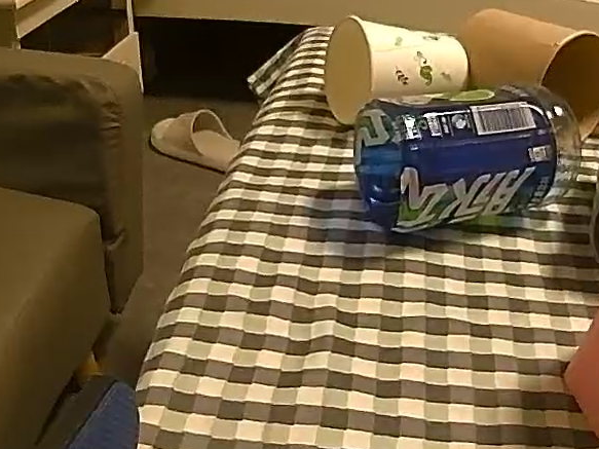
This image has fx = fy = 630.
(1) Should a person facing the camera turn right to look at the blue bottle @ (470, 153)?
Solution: no
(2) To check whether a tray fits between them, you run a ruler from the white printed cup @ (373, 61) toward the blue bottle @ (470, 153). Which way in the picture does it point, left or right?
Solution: right
